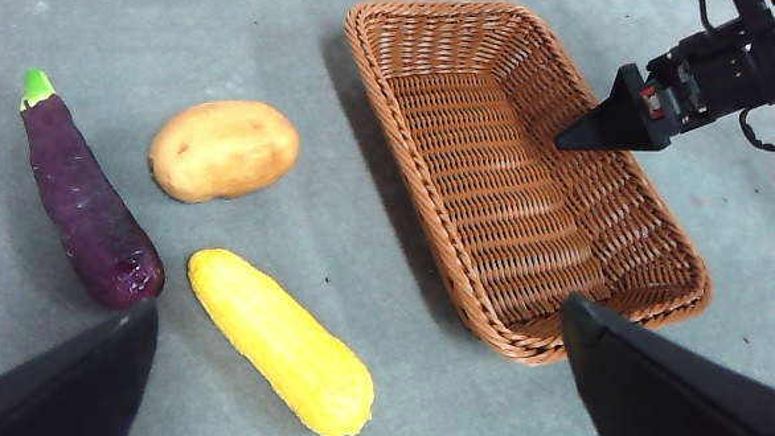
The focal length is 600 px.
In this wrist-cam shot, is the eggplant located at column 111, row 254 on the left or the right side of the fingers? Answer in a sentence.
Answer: To grasp the eggplant, the jaws have to slide left.
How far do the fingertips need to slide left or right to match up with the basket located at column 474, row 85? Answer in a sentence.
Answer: The left/right displacement of the basket relative to the tool tip is 101 mm to the right.
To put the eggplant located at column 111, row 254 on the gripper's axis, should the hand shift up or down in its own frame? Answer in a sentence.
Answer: In the gripper's own frame, the vertical direction toward the eggplant located at column 111, row 254 is down.
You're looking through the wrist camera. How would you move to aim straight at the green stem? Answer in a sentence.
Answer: Centering the claw on the green stem means moving it 198 mm to the left and 4 mm up.
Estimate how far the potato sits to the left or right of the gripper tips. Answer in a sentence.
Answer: To line the gripper up with the potato, it needs to move 82 mm to the left.
